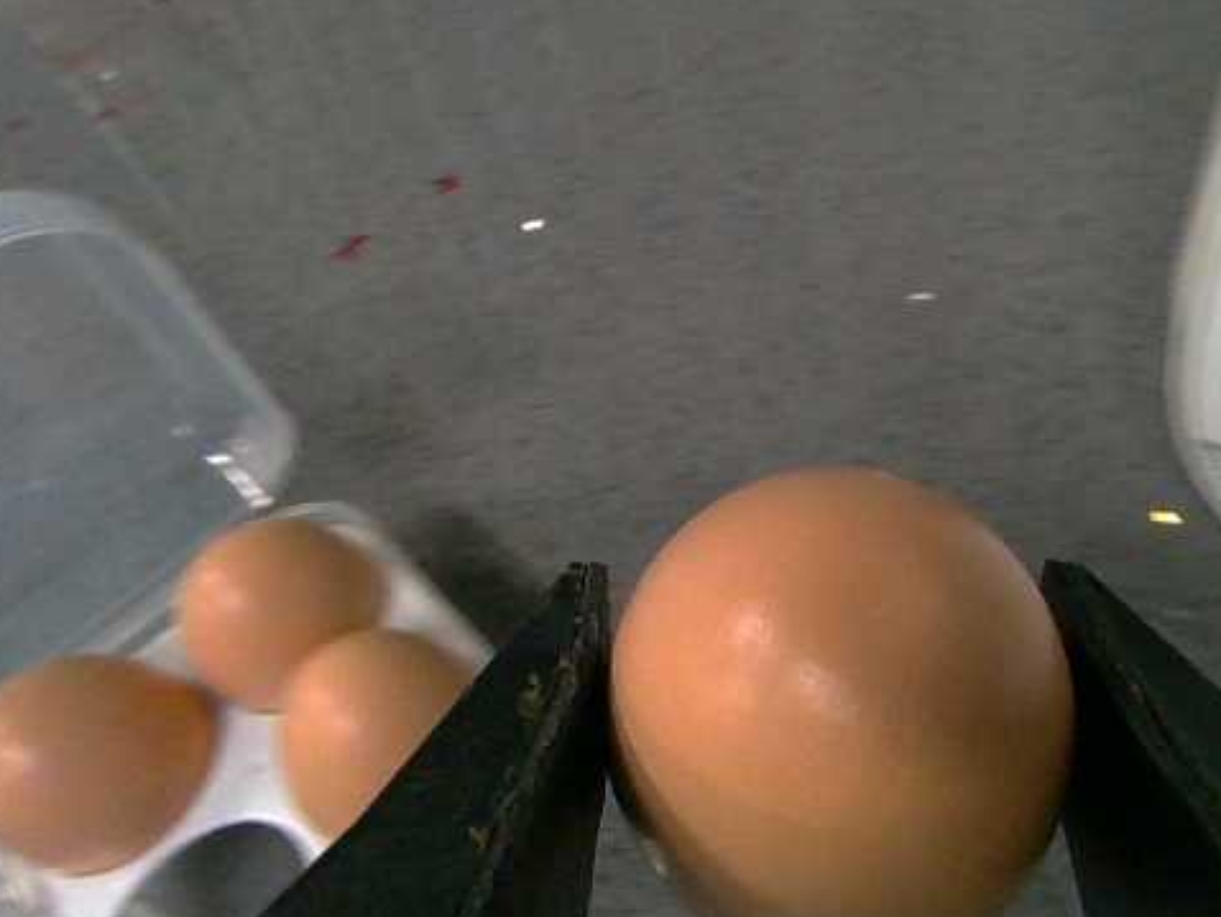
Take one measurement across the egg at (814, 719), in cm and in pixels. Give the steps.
Real size ≈ 3.7 cm
Endpoints: (611, 719), (1071, 719)
Apparent size = 1071 - 611 = 460 px
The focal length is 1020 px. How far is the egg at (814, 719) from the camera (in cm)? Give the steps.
Depth = focal length × real size / apparent size = 1020 × 3.7 / 460 = 8.2 cm
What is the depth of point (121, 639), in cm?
24.7
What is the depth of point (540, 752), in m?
0.07
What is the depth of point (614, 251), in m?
0.36
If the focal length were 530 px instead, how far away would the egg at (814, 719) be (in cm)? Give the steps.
Depth = focal length × real size / apparent size = 530 × 3.7 / 460 = 4.3 cm
